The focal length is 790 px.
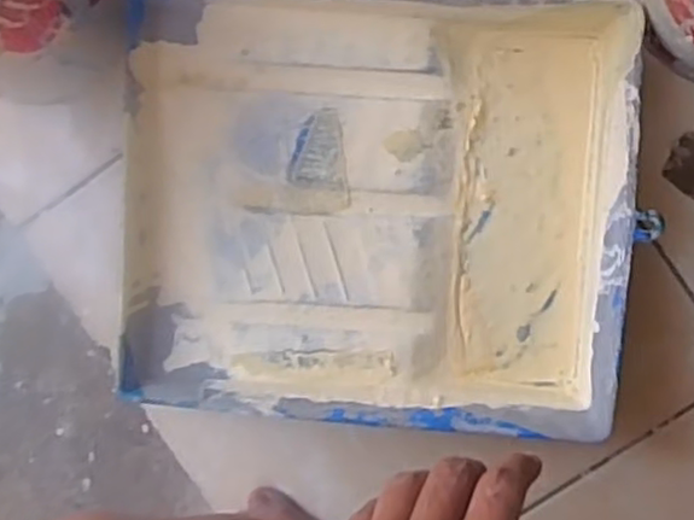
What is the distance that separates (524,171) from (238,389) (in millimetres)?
255

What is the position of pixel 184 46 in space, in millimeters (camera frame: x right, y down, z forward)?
(-112, -151, 553)

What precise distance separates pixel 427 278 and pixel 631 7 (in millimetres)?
230

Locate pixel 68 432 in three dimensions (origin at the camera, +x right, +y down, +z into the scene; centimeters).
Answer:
(-24.0, 14.8, 73.4)

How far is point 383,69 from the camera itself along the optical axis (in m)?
0.537

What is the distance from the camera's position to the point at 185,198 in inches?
22.51

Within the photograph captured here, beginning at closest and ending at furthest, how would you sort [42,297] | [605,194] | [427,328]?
[605,194] < [427,328] < [42,297]

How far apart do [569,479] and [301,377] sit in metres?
0.216

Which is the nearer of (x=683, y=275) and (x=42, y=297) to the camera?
(x=683, y=275)

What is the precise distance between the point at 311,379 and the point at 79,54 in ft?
0.919

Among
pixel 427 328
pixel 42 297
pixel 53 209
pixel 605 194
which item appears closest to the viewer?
pixel 605 194

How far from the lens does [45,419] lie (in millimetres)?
737

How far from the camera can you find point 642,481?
23.06 inches

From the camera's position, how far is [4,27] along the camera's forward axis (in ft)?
1.532

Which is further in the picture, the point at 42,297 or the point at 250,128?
the point at 42,297

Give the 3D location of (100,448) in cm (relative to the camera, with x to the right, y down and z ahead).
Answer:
(-21.2, 16.2, 73.4)

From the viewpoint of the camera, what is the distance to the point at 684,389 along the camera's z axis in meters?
0.570

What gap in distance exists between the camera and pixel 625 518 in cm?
58.7

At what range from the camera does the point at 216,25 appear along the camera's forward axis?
1.801 ft

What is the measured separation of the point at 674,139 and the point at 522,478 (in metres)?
0.333

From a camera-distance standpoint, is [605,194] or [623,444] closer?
[605,194]

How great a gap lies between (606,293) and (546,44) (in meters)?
0.180

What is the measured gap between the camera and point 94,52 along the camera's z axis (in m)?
0.566
